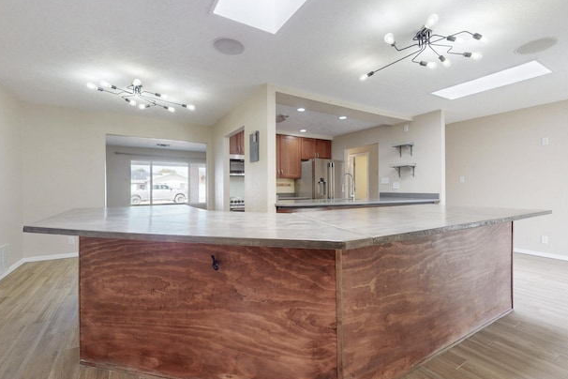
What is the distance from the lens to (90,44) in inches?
88.0

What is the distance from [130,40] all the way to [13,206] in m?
2.96

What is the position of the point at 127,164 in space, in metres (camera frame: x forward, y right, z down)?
(7.15, -4.26, -0.68)

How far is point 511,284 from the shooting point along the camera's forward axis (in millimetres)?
2140

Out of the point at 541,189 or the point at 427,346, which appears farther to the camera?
the point at 541,189

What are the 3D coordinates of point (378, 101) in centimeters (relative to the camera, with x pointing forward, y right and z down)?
(378, 139, -129)

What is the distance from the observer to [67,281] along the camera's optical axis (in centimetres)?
300

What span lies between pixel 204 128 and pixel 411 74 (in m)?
3.75

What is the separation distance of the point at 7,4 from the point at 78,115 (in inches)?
105

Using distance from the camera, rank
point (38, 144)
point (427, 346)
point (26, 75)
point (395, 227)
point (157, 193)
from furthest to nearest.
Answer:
point (157, 193), point (38, 144), point (26, 75), point (427, 346), point (395, 227)

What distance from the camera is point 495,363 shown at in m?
1.48

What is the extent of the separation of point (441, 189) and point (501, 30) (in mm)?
2582

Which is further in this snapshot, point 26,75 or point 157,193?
point 157,193

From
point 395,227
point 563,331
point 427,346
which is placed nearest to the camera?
point 395,227

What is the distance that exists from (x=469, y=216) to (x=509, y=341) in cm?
93

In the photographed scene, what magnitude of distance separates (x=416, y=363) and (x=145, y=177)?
7798 millimetres

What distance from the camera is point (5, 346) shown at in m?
1.74

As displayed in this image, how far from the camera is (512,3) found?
5.67 ft

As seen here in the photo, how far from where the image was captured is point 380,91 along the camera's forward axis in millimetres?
3371

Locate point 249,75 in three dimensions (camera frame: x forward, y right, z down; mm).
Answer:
(2834, -371, -1244)

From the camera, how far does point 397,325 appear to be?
1.33m

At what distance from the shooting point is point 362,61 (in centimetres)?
252

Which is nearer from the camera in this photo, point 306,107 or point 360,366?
point 360,366
